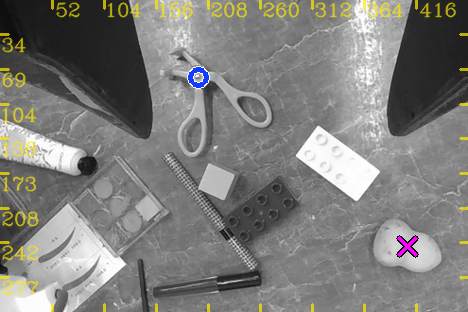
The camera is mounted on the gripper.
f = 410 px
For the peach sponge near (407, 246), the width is 31 mm.
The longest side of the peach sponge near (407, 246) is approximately 56 mm.
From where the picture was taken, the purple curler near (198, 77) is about 345 mm away.
